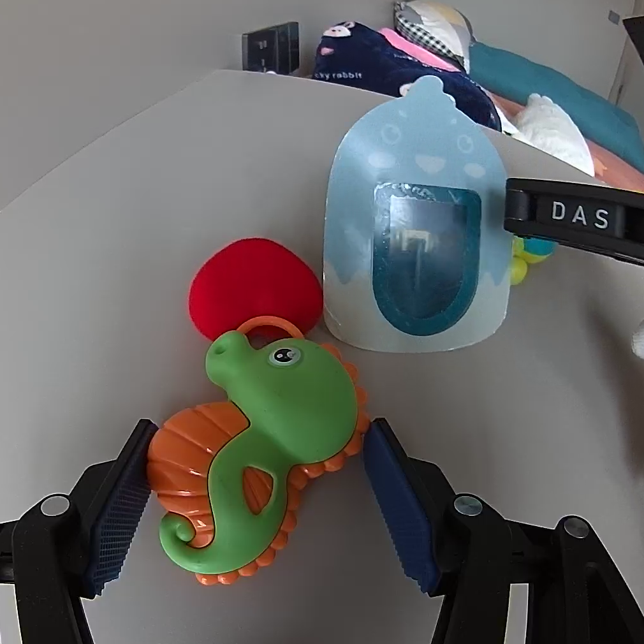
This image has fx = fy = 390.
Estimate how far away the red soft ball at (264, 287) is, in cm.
14.1
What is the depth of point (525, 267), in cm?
15.8
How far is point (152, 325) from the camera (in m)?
0.153
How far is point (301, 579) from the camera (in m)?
0.098
